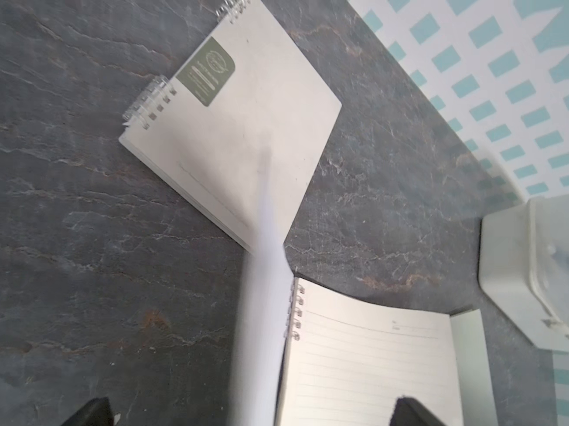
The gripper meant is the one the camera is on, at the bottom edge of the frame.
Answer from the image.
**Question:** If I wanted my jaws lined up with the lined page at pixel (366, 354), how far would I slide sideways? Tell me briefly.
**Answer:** Probably 4.9 in right.

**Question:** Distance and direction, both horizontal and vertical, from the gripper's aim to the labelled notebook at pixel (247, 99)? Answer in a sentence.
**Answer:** Move 0.0 in right and 3.4 in up.

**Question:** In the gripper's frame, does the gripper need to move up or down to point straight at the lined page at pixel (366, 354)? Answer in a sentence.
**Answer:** Go down.

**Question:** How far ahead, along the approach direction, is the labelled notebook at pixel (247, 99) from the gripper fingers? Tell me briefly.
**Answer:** Around 9.7 in to go.

